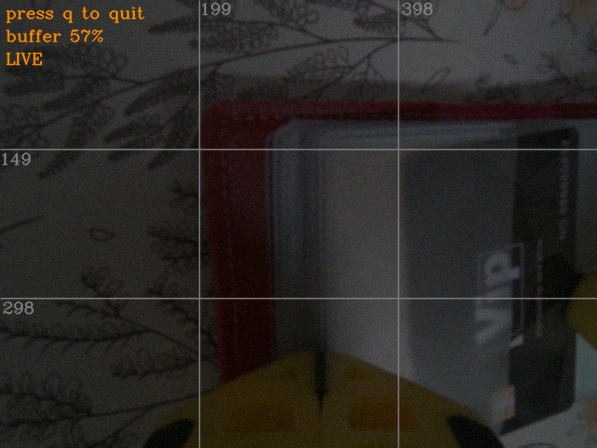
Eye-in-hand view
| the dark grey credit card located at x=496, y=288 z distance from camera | 10.4cm |
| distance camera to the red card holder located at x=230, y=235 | 8.4cm |
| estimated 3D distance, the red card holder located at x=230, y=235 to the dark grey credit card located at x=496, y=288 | 7.0cm |
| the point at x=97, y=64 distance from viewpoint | 7.6cm |
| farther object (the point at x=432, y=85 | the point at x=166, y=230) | the point at x=432, y=85 |
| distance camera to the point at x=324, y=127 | 8.1cm |
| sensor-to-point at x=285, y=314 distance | 8.9cm |
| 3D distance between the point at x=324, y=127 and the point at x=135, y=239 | 4.4cm |
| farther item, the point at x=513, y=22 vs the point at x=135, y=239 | the point at x=513, y=22 |
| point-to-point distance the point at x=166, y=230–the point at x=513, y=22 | 11.0cm |
